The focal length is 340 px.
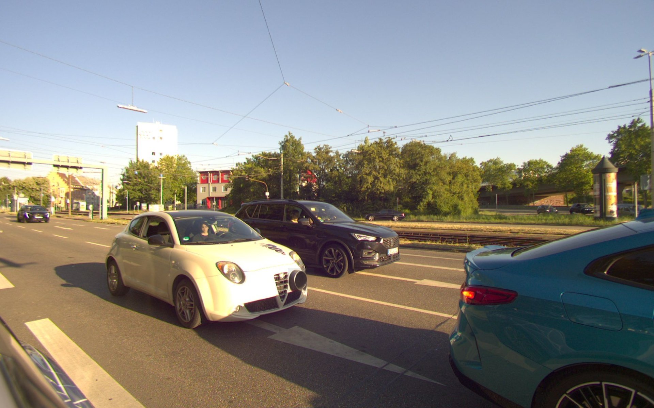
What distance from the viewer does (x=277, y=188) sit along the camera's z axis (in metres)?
65.2

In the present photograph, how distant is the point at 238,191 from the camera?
73394 mm

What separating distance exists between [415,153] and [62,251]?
45.3 metres

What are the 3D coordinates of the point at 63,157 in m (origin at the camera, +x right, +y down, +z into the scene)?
(-27.15, -4.58, 35.66)

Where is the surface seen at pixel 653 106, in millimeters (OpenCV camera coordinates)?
(27681, -7812, 28339)

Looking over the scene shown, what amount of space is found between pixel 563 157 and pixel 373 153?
54.8 m

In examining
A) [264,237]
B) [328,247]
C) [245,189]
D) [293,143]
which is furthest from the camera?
[245,189]

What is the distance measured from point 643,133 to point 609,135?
4539 mm

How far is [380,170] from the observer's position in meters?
48.9

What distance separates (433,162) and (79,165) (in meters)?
43.3

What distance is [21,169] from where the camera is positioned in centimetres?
3316

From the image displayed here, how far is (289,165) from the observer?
6291cm

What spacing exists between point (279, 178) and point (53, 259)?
54366 millimetres

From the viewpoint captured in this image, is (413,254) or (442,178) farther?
(442,178)

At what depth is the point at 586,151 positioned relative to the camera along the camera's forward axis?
71267mm

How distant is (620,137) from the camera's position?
58.1 metres

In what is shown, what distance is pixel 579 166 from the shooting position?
70666mm

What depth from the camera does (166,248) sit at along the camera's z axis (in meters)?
4.57

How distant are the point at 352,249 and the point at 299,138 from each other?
182 ft

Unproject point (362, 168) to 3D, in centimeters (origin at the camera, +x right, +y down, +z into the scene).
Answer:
(567, -465, 4700)

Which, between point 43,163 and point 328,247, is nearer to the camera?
point 328,247

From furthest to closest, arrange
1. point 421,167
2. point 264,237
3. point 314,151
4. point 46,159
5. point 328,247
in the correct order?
point 314,151
point 421,167
point 46,159
point 328,247
point 264,237
